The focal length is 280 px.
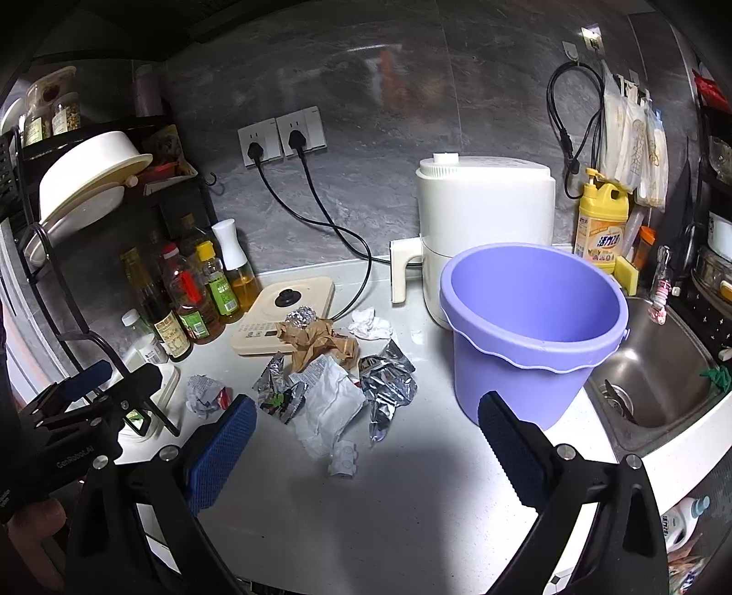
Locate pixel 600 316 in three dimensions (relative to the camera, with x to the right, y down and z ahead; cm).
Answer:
(24.6, 0.3, 22.0)

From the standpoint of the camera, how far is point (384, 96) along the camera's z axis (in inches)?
15.96

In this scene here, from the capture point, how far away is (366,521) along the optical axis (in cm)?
22.6

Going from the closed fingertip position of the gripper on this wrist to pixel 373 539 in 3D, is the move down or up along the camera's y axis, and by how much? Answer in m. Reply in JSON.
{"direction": "down", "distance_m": 0.182}

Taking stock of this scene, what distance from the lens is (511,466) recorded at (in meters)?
0.074

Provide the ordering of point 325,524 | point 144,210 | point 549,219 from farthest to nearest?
point 144,210 > point 549,219 > point 325,524

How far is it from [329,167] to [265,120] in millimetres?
167

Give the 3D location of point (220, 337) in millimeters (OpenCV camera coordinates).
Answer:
(-308, 49, 540)

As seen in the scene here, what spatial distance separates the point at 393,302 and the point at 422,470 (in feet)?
0.987

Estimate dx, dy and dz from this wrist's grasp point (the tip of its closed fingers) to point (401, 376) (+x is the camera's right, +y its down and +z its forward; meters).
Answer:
(0.042, 0.039, 0.202)

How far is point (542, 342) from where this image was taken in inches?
6.64

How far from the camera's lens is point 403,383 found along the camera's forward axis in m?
0.334

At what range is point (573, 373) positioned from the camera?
180 millimetres

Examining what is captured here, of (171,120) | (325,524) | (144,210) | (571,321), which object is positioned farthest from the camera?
(144,210)

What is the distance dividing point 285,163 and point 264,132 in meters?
0.082

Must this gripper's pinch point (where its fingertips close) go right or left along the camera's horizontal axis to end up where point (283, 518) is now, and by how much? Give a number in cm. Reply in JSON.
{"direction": "left", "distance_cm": 9.0}

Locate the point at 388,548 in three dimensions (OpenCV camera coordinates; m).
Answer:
(0.021, 0.223, 0.199)

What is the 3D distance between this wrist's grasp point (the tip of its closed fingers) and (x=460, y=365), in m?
0.180

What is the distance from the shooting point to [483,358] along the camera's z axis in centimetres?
22.0

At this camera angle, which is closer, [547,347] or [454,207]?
[547,347]

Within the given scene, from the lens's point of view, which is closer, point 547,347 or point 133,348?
point 547,347

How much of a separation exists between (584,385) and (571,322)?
9.9 centimetres

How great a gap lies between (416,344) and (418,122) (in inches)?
16.03

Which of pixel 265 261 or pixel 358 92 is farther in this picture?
pixel 265 261

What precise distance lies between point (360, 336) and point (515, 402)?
29.0 cm

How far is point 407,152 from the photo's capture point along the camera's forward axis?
1.540 feet

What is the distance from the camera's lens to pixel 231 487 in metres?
0.266
